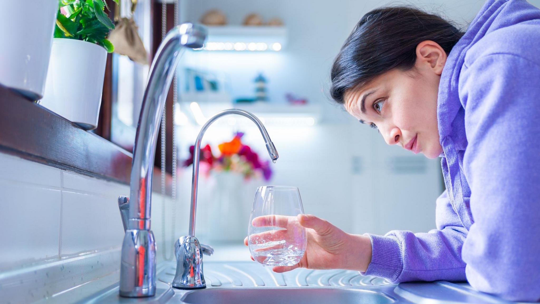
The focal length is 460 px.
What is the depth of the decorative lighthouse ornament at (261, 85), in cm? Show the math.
Endpoints: (259, 73), (262, 101)
Physical span ≈ 18.1 cm
Span in pixels = √((262 − 259)² + (101 − 73)²) = 28 px
Depth = focal length × physical span / span in pixels = 460 × 18.1 / 28 = 297.4 cm
